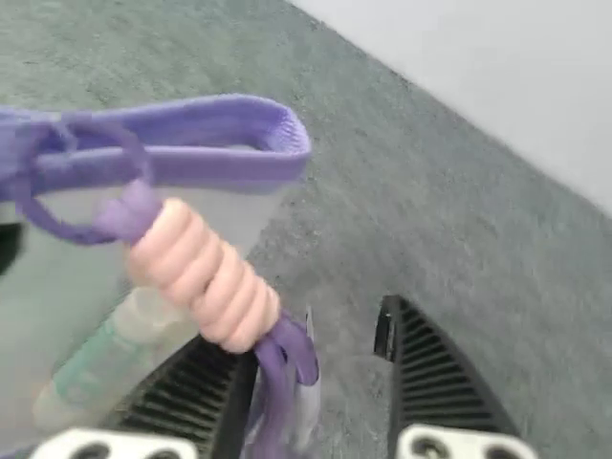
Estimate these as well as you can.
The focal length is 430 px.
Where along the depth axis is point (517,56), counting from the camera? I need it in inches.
14.9 inches.

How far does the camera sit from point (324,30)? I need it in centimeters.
45.2 centimeters.

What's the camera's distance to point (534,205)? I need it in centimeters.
42.4 centimeters.

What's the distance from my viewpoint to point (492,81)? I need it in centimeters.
40.6 centimeters.

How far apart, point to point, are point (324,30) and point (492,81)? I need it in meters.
0.177 meters.

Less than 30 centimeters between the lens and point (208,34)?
No.

